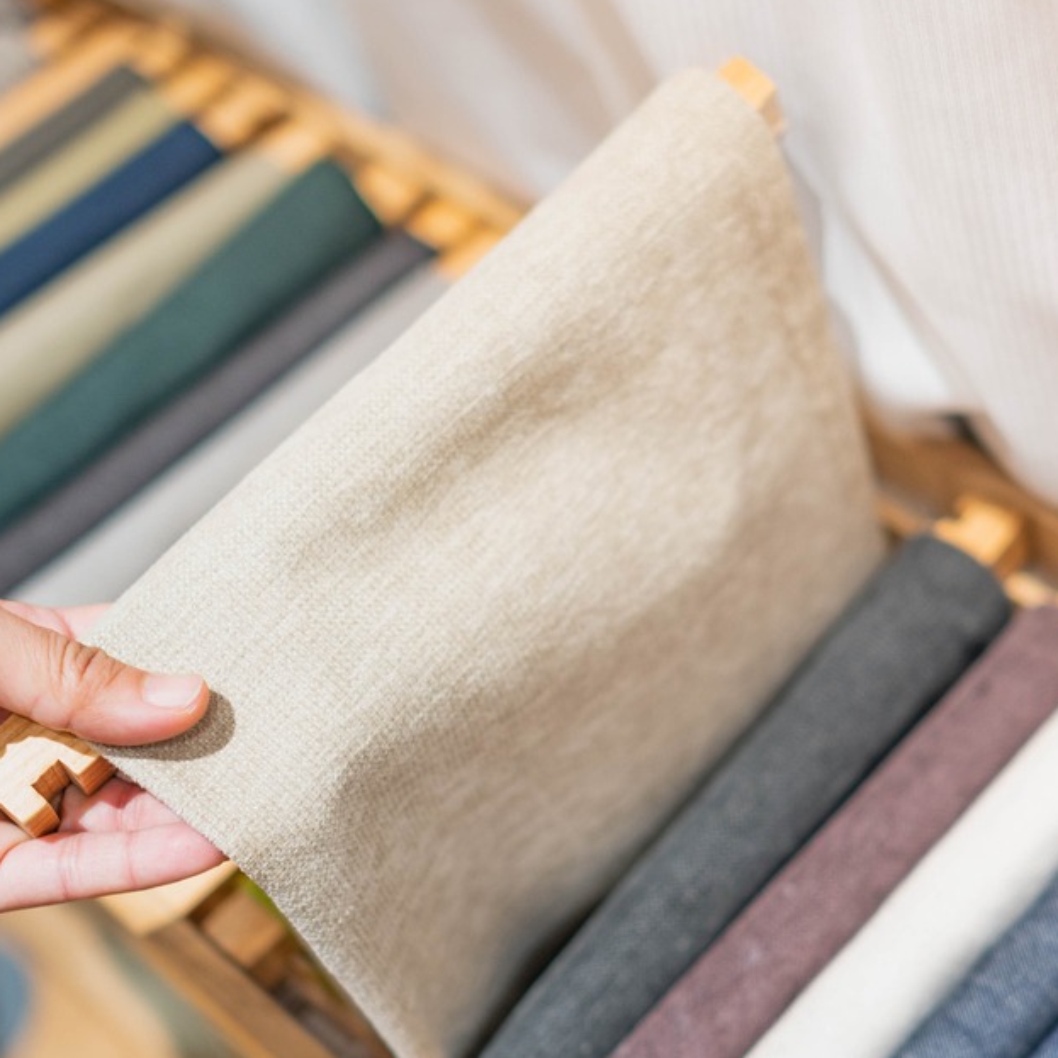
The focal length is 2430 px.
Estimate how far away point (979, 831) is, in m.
0.691
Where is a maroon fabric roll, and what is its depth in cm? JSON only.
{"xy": [831, 883], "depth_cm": 69.6}
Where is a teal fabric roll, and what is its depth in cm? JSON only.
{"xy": [150, 362], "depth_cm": 80.7}
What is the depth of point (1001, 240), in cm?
68.2
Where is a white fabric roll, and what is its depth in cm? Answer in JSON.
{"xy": [897, 965], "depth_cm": 67.5}
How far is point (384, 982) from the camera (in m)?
0.659
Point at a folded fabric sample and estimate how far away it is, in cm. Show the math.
Position in the image: (523, 576)
Endpoints: (299, 934), (775, 146)
Apparent span = sqrt((775 - 299)^2 + (934 - 146)^2) = 921 px
Real span: about 24.6 cm
Distance from the camera = focal length * real span / apparent span = 2430 * 24.6 / 921 = 64.9 cm
